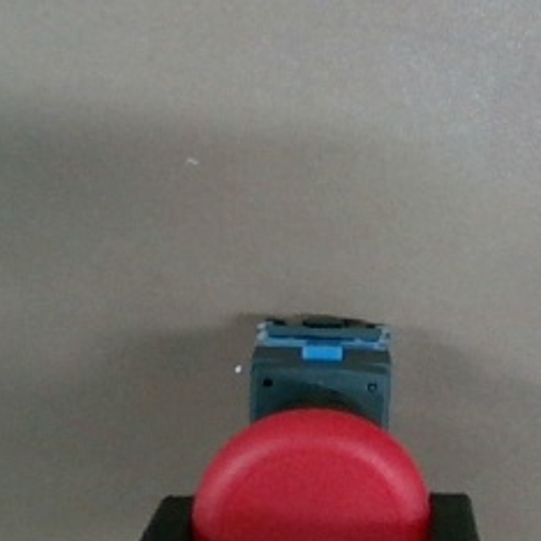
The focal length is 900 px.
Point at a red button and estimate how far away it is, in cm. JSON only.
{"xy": [310, 512], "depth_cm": 14.2}
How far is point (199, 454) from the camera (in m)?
0.22
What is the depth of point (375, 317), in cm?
21.4
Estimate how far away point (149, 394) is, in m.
0.21
